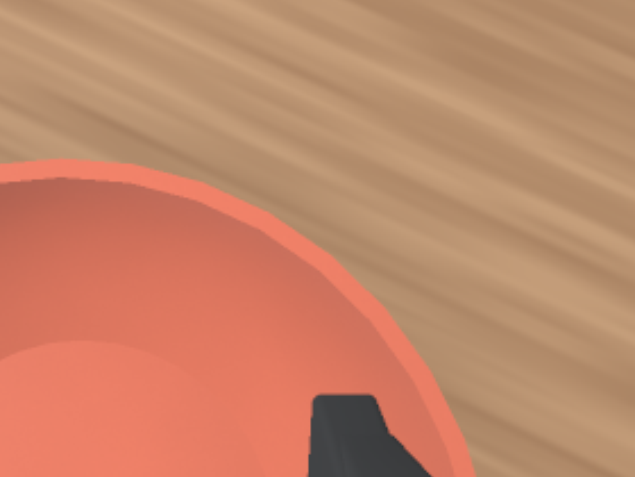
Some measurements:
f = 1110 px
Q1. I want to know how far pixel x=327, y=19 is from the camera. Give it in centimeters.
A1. About 21.3 centimeters.

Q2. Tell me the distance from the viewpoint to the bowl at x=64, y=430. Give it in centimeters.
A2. About 20.2 centimeters.

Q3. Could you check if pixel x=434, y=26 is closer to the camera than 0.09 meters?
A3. No.

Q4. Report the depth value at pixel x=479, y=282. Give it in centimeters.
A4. About 21.4 centimeters.

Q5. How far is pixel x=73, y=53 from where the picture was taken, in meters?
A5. About 0.208 meters.

